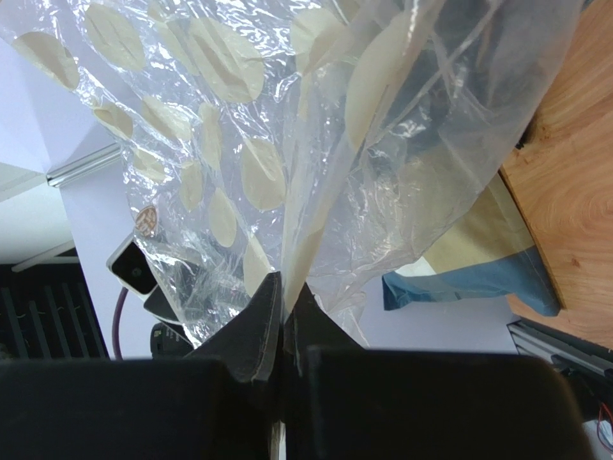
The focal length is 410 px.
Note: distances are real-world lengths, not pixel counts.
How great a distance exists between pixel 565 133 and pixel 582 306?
24.9cm

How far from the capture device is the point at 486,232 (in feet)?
2.083

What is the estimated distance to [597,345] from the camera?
57.0 centimetres

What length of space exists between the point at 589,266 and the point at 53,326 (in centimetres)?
294.9

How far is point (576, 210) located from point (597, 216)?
3.5 centimetres

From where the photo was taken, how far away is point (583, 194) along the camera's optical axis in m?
0.463

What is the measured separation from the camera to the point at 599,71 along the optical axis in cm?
37.0

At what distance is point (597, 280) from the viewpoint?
0.503m

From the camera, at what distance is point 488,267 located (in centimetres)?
64.4

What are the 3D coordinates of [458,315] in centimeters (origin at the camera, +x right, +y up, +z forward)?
(34.8, -19.6, 96.4)

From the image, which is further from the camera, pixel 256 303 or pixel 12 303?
pixel 12 303

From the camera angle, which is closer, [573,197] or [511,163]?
[573,197]

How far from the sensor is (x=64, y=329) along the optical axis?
263.4cm

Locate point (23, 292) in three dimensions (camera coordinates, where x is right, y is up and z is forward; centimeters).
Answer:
(-179.7, -40.0, 249.5)

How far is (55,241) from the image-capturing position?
2.097 metres

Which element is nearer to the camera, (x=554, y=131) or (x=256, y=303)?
(x=256, y=303)

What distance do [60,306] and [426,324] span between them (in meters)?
2.551

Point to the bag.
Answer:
(245, 115)
